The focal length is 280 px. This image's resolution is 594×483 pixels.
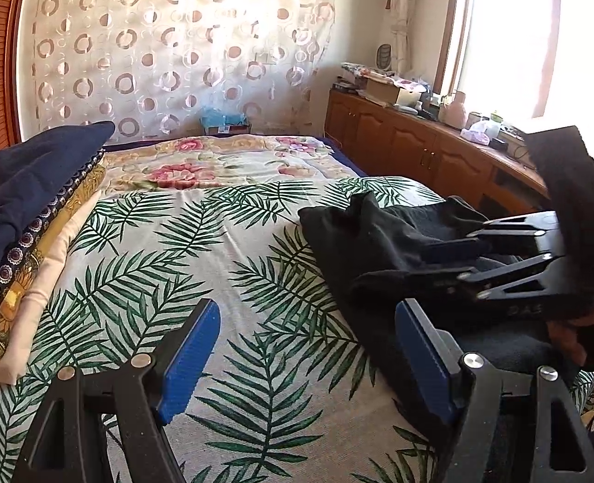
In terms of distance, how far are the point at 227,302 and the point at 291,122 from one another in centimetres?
207.6

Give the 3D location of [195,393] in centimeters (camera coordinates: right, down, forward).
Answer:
(-6.4, 9.4, 15.2)

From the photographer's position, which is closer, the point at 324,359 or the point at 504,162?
the point at 324,359

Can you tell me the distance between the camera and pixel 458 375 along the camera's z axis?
2.60 inches

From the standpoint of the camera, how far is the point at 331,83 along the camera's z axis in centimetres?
200.3

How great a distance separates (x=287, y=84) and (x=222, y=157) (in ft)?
3.69

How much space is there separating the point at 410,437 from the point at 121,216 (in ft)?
1.15

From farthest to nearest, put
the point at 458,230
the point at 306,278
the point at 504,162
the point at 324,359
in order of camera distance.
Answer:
the point at 504,162 → the point at 458,230 → the point at 306,278 → the point at 324,359

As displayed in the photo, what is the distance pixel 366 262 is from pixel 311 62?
6.782 ft

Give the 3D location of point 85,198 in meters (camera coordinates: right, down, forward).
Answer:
(-0.244, -0.047, 0.259)

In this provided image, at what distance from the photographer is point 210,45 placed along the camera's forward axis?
149.5 centimetres

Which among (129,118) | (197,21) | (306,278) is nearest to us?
(306,278)

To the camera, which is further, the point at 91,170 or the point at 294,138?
the point at 294,138

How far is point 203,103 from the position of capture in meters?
1.73

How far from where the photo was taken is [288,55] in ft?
5.67

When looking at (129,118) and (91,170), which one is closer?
(91,170)

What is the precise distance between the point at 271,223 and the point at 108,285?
0.18 metres

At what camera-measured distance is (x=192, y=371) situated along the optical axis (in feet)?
0.28

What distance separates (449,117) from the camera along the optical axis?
1.45 meters

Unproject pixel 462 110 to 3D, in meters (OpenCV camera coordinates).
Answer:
(0.976, -0.770, 1.351)

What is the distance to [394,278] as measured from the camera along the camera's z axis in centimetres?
20.4

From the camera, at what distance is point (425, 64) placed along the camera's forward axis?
64.00 inches

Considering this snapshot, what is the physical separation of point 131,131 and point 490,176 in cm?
215.3
